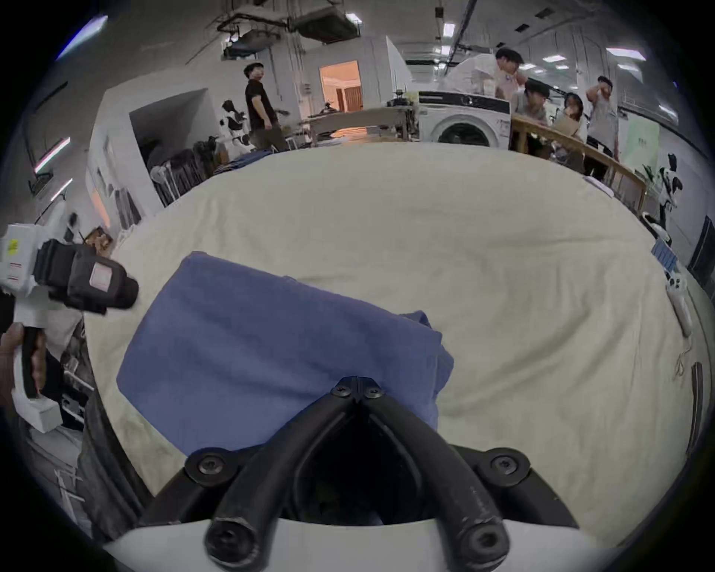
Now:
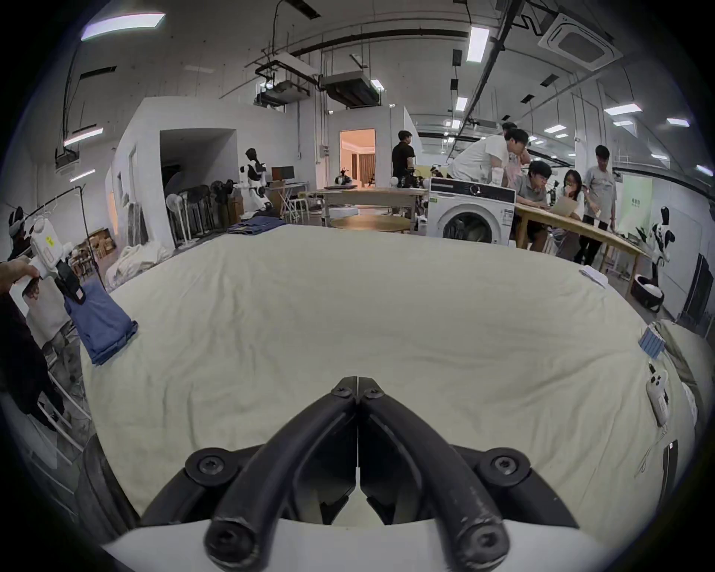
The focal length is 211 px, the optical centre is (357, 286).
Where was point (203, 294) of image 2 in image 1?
[191, 218]
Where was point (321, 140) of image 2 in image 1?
[301, 79]
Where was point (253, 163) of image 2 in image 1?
[231, 114]
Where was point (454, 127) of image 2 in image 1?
[445, 54]
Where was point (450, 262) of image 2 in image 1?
[442, 155]
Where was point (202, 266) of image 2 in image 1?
[190, 203]
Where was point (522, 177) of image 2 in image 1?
[518, 95]
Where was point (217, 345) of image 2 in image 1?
[201, 245]
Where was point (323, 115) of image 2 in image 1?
[299, 55]
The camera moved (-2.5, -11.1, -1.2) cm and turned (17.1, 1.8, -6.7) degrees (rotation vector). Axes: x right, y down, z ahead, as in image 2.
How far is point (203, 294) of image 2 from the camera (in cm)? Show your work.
In image 1: (191, 218)
Lens distortion: too large to triangulate
Depth by eye ≈ 44.6 cm
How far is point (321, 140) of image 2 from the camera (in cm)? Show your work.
In image 1: (301, 79)
Lens distortion: too large to triangulate
Depth by eye ≈ 520.4 cm
